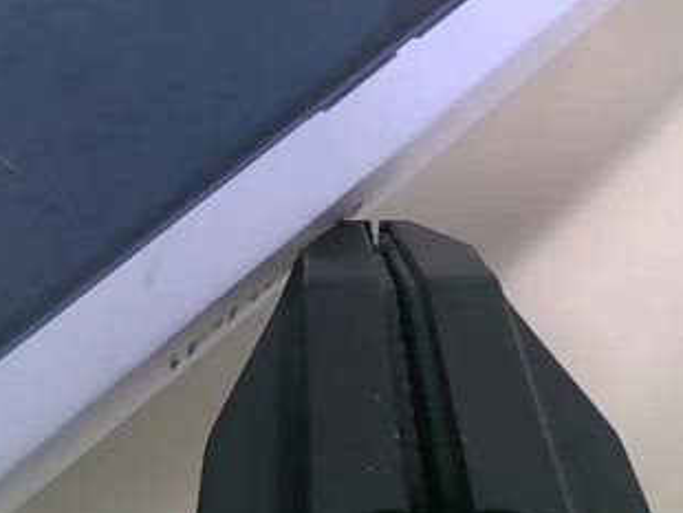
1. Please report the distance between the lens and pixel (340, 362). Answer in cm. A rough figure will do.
7 cm
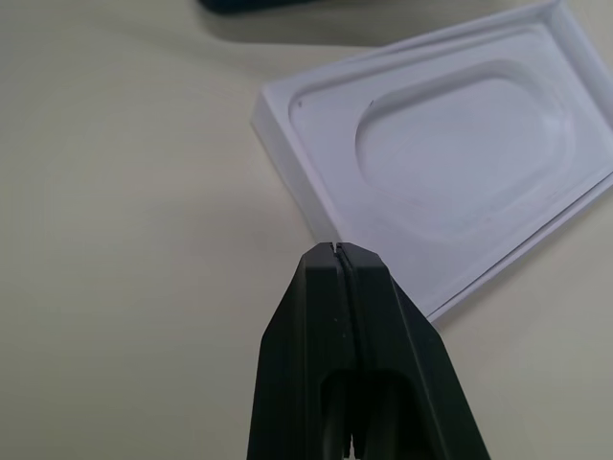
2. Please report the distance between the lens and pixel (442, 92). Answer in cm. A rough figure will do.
15 cm
